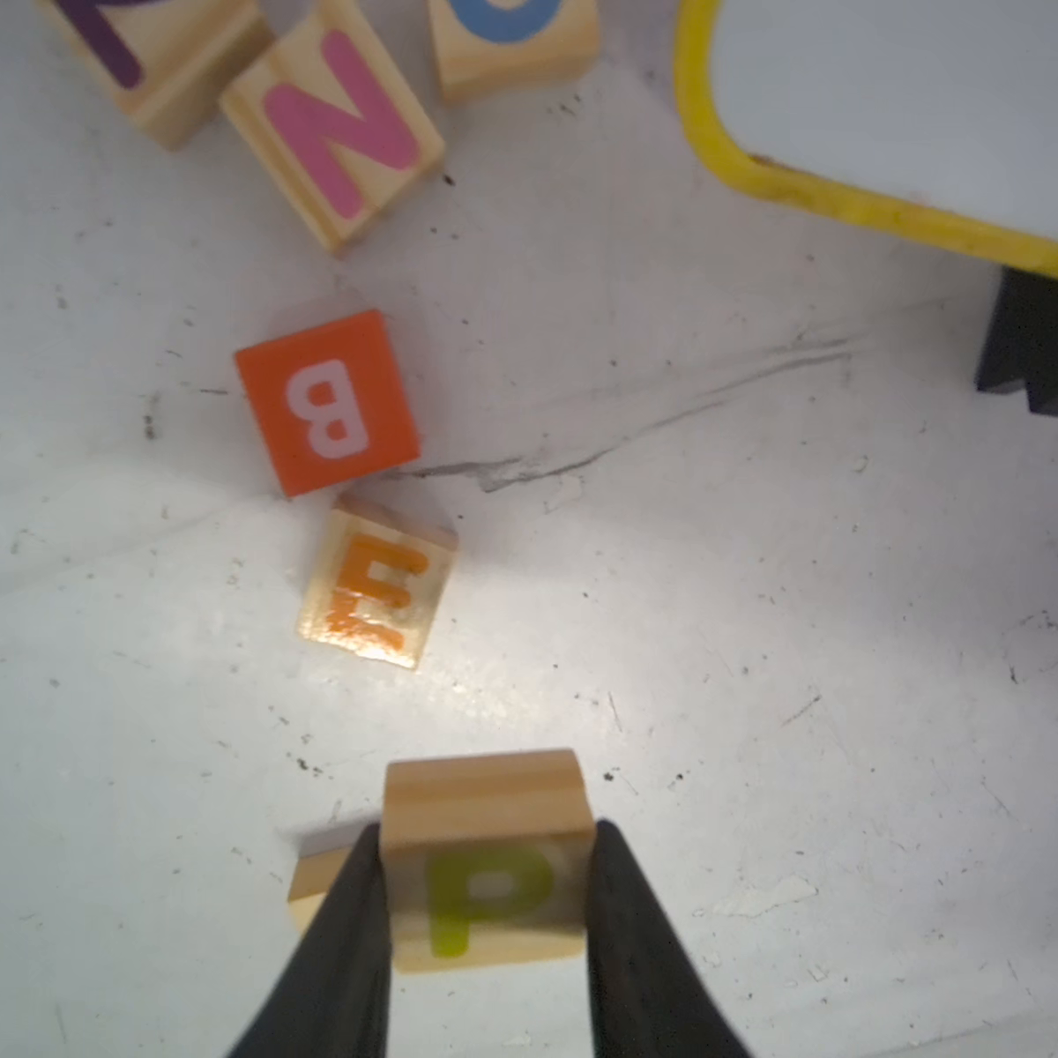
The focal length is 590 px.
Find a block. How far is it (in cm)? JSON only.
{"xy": [487, 831], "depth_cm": 8.4}
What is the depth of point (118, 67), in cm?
10.2
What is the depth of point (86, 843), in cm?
15.9
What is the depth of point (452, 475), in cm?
14.2
